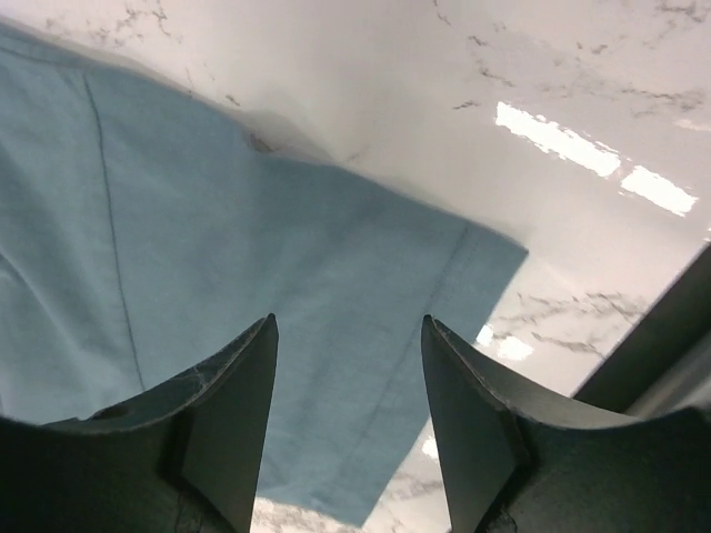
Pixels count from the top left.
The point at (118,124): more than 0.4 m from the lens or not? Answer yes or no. no
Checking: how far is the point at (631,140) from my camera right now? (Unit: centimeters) 15.3 cm
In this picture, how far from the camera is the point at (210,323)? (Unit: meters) 0.222 m
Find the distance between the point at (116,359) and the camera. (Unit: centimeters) 24.4 cm
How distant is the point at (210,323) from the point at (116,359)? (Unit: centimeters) 7.0 cm
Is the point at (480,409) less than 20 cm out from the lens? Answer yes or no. yes
